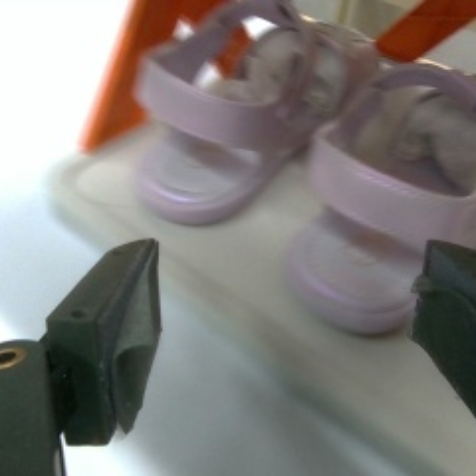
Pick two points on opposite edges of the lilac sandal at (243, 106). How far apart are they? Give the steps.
True span ≈ 7.3 cm
Edge pixels: (180, 41), (290, 155)
Span in the image = sqrt((290 - 180)^2 + (155 - 41)^2) = 158 px
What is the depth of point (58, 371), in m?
0.067
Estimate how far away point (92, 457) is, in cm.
13.2
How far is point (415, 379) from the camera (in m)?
0.148
